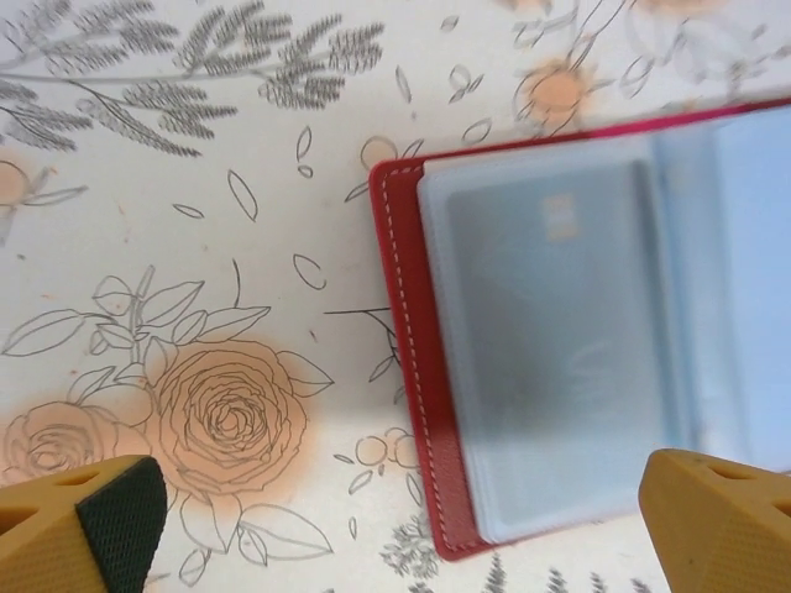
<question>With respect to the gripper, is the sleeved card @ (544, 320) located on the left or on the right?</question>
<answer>Right</answer>
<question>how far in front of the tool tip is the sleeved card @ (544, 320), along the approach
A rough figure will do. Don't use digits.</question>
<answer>Four centimetres</answer>
